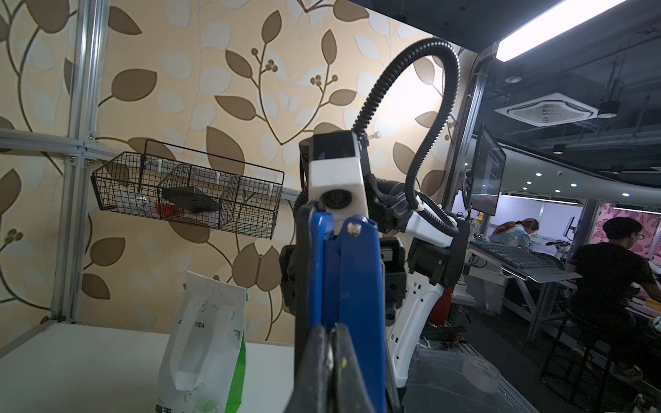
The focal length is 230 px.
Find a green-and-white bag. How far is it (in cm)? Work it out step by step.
Location: (204, 343)
Opposite edges: (167, 341), (244, 349)
Apparent span = sqrt((244 - 167)**2 + (349 - 341)**2) = 77 px
Actual span ~ 12.7 cm
Distance from the camera = focal length * actual span / apparent span = 230 * 12.7 / 77 = 37.9 cm
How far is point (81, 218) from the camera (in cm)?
59.4
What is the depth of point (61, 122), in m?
0.536
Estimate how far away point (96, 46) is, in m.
0.554
